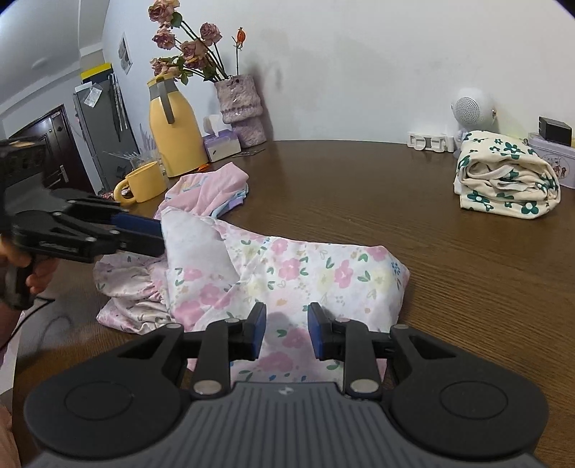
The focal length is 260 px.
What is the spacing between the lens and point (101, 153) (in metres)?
2.338

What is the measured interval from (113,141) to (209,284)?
3.123 metres

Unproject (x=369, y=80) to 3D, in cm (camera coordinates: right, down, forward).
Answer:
(18.6, -36.5, 50.9)

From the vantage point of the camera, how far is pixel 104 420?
37 millimetres

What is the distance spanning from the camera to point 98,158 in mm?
2332

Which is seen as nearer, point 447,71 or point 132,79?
point 447,71

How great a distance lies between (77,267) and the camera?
1.267ft

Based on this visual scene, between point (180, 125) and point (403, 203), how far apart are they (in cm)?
63.6

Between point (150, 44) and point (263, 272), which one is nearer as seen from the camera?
point (263, 272)

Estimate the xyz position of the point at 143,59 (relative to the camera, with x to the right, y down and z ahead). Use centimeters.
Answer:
(-103.7, -132.7, 141.5)

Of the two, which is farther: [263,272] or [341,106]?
[341,106]

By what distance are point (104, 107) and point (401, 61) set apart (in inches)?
121.35

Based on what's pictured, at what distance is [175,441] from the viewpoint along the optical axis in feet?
0.123

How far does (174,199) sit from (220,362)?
1.345 ft

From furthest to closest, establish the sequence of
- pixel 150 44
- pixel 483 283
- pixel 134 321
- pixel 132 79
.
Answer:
pixel 132 79
pixel 150 44
pixel 134 321
pixel 483 283

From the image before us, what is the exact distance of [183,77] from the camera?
0.726 m

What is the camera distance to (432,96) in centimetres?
42.2

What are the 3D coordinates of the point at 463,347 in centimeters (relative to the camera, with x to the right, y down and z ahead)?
(11.2, 6.6, 13.5)

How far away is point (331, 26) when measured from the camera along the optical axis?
48.3cm

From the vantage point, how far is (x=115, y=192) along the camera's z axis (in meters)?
0.572

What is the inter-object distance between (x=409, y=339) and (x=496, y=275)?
16.2 cm

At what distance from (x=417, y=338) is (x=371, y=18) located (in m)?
0.623

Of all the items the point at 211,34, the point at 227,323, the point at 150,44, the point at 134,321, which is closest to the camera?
the point at 227,323
